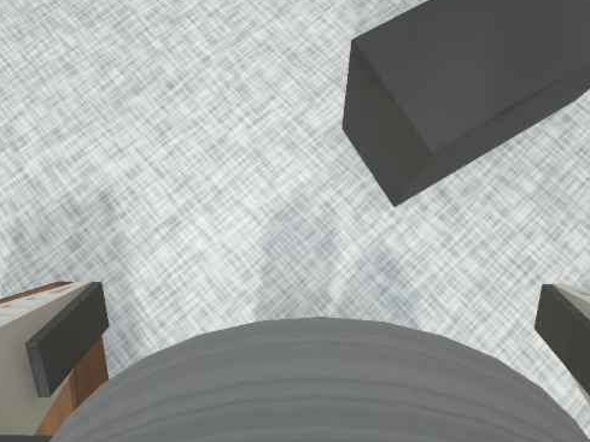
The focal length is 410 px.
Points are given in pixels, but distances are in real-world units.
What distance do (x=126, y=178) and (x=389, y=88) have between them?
6.28 inches

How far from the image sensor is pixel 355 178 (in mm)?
227

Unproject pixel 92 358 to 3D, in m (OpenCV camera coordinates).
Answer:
(-0.095, 0.064, 0.203)

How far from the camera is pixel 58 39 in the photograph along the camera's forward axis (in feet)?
0.848

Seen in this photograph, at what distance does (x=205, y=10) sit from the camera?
0.257m

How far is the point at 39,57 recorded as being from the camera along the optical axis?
10.09 inches

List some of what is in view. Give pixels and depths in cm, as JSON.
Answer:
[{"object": "box", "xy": [502, 52], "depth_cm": 14.7}]

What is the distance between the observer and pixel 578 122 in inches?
8.86

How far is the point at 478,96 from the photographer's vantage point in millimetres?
144

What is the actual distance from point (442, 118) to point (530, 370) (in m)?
0.141

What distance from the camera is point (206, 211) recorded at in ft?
0.750

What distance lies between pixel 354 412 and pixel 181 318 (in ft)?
0.668

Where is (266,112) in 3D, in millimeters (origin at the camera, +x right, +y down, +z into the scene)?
(-17, -65, 239)

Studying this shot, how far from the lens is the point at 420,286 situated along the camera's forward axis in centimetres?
21.2
